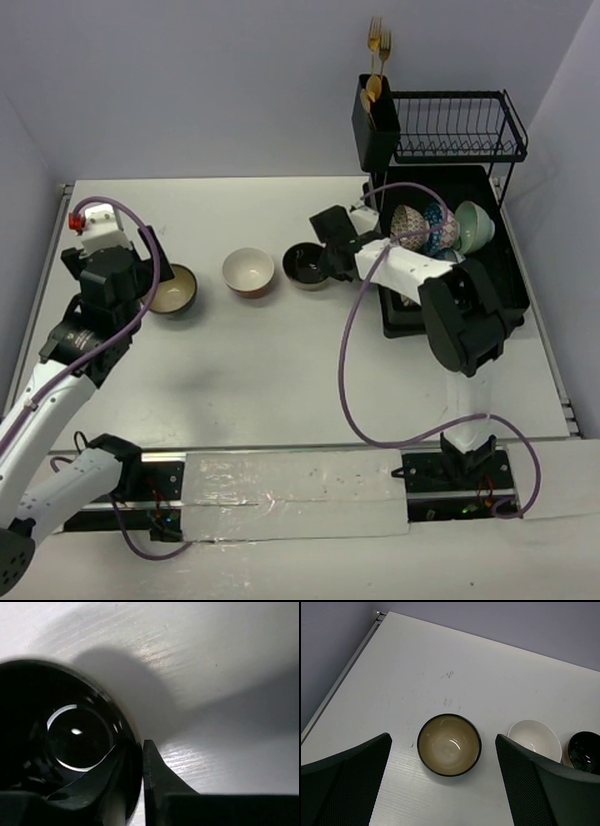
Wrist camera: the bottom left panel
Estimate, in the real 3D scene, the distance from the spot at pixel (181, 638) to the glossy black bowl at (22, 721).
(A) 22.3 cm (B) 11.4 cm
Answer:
B
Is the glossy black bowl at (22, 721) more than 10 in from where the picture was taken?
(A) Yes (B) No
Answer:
B
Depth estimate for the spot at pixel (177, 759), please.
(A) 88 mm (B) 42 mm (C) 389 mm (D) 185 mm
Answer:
D
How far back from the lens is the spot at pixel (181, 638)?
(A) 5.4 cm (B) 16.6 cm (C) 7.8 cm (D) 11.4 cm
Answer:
B
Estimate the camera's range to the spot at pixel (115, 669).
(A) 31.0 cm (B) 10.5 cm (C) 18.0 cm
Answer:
C
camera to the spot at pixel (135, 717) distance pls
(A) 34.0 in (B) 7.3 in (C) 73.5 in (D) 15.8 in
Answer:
B
